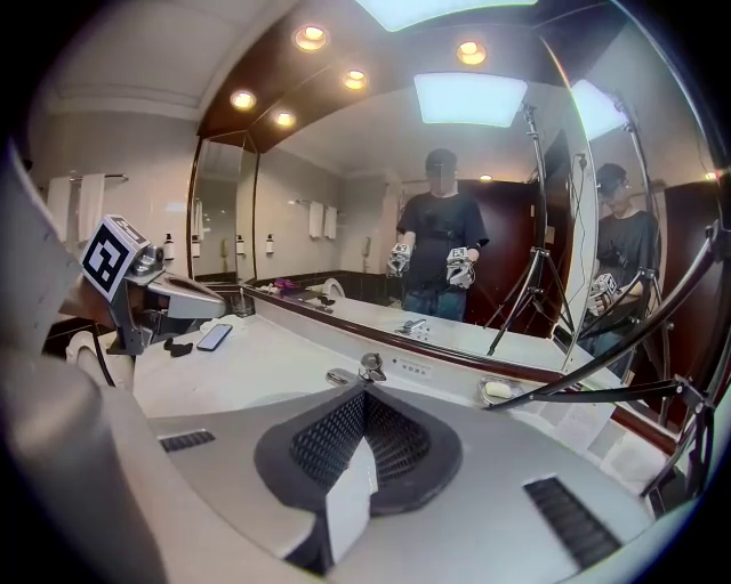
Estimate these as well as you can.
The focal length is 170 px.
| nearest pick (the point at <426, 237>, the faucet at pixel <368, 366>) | faucet at pixel <368, 366> |
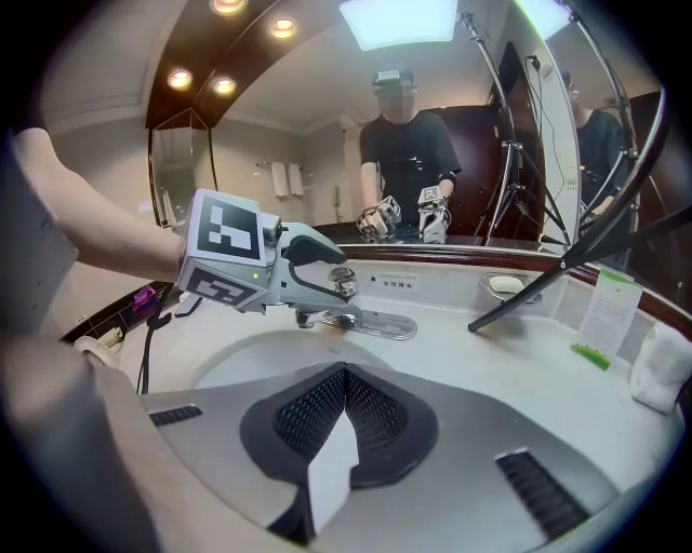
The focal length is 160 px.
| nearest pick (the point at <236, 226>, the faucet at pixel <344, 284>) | point at <236, 226> |
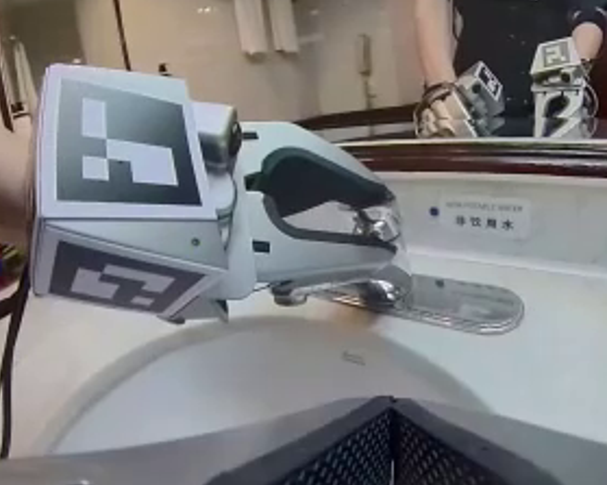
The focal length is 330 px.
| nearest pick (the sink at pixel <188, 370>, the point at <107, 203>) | point at <107, 203> |
